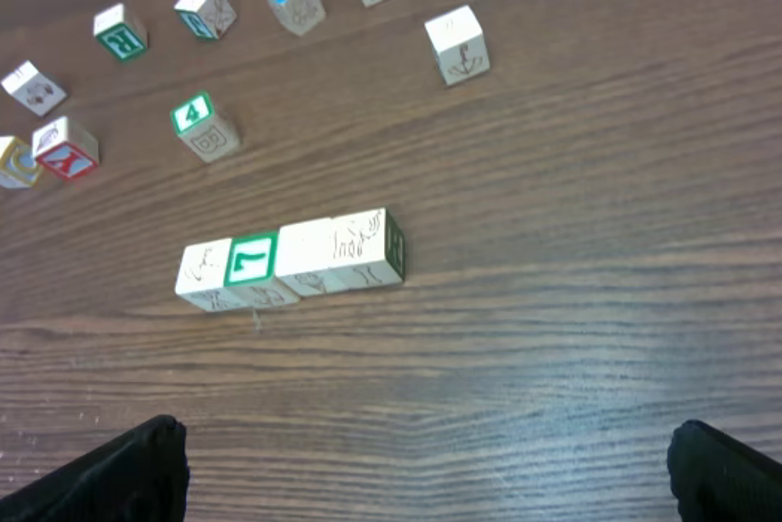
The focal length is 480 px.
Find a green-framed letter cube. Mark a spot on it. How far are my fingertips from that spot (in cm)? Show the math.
Where the fingertips would meet: pixel (438, 443), depth: about 9.5 cm
Green-framed letter cube: pixel (207, 133), depth: about 32.5 cm
Forward = object depth - fingertip depth = 32.5 - 9.5 = 23.0 cm
Right of the fingertips: about -15.6 cm
Down from the fingertips: about -12.4 cm
Straight-line distance = sqrt(forward^2 + right^2 + down^2) = sqrt(23.0^2 + (-15.6)^2 + (-12.4)^2) = 30.4 cm
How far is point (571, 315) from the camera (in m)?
0.224
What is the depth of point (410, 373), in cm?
23.2
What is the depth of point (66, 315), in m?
0.313
